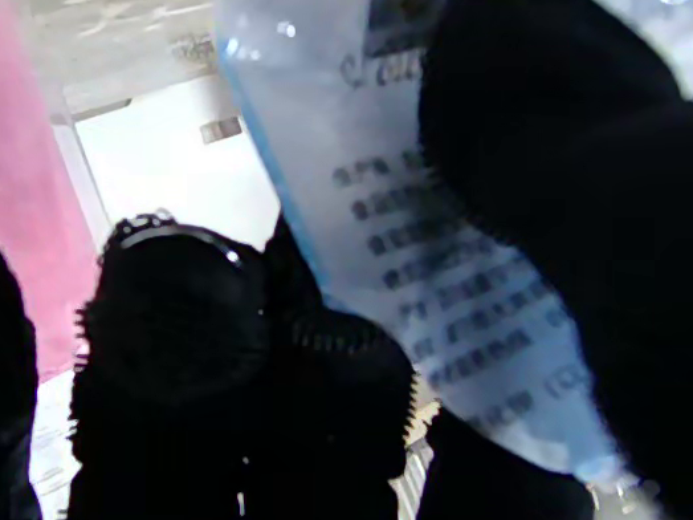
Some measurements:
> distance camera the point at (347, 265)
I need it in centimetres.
9.7 cm
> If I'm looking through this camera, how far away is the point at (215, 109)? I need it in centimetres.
72.9 cm
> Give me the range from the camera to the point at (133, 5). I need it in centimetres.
27.3 cm
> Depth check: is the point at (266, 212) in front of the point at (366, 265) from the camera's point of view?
No
